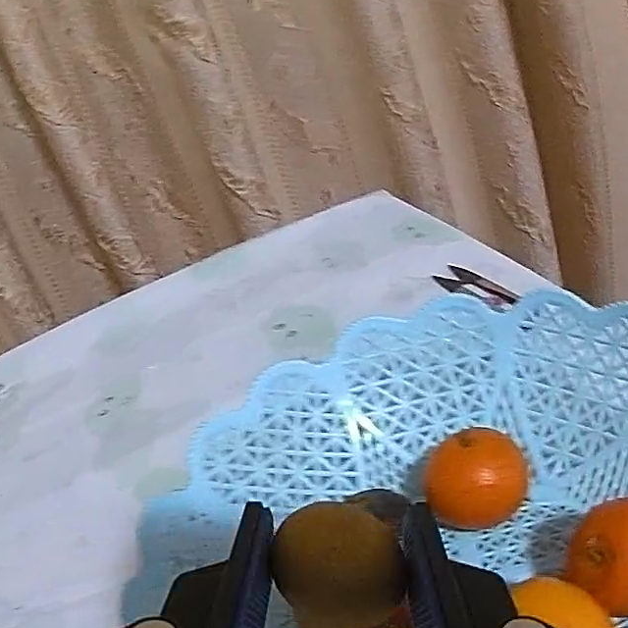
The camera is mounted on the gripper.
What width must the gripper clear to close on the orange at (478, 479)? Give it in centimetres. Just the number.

3.8

